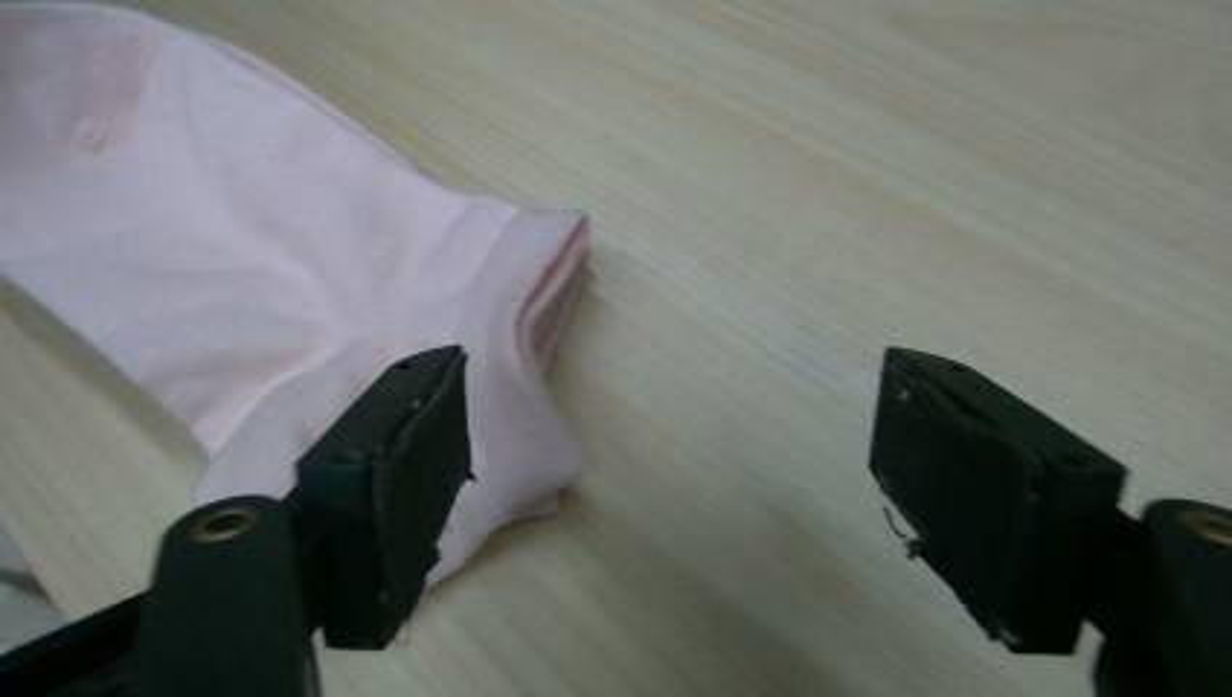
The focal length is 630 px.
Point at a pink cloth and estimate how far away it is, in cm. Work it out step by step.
Pixel: (245, 251)
Edge pixels: (195, 436), (347, 120)
Span in the image = √((347 − 195)² + (436 − 120)²) = 351 px
Actual span ≈ 8.4 cm
Distance = focal length × actual span / span in the image = 630 × 8.4 / 351 = 15.1 cm
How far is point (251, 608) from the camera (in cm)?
5.2
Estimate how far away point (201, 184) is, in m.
0.16
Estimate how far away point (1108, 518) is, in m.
0.06
